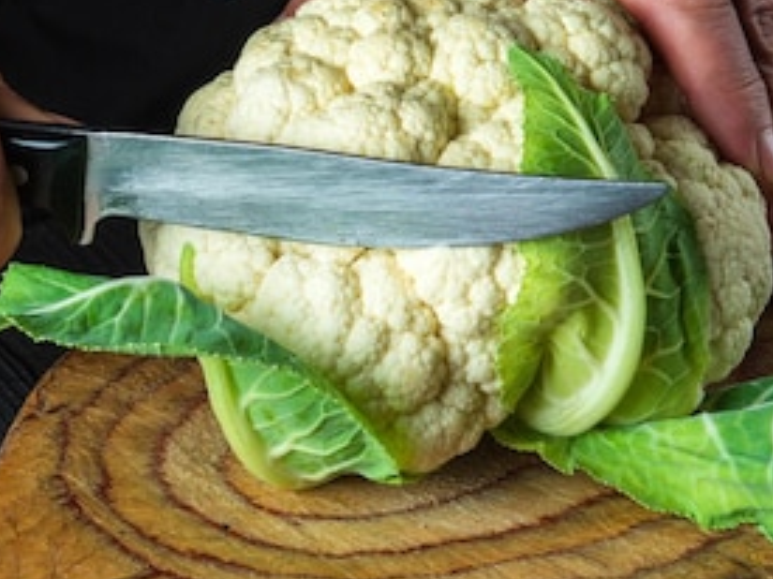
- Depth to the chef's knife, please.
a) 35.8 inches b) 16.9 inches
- a
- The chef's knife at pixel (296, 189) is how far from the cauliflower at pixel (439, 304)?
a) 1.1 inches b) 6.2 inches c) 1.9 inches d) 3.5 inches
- c
